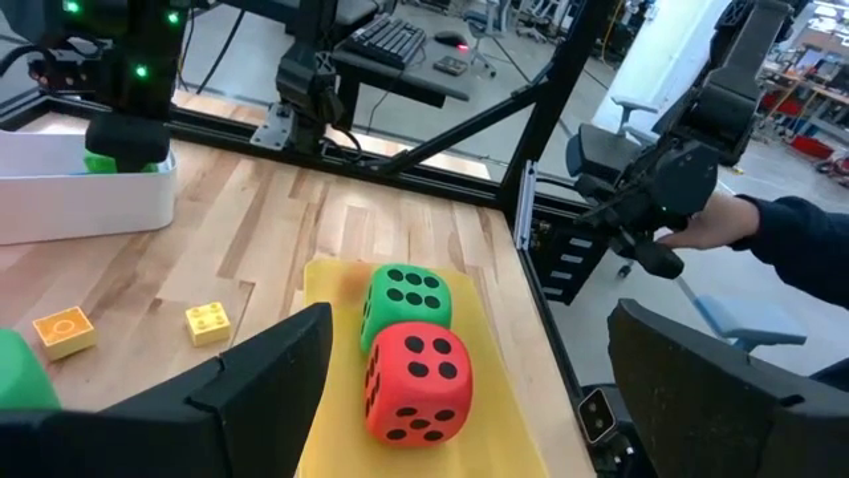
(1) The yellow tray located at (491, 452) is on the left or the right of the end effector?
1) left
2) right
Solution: 2
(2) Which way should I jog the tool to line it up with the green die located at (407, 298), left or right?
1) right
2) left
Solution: 2
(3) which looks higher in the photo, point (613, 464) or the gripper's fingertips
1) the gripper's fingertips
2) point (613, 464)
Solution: 1
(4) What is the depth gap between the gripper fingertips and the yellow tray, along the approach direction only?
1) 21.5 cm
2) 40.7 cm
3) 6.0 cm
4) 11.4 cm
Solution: 1
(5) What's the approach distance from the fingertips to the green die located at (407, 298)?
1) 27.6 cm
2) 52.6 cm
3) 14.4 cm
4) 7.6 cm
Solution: 1
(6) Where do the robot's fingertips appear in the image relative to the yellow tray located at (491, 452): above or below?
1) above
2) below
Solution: 1
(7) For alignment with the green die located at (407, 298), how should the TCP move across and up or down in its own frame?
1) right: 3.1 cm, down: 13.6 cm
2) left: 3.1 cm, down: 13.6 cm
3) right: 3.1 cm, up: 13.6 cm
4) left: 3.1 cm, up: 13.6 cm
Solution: 2
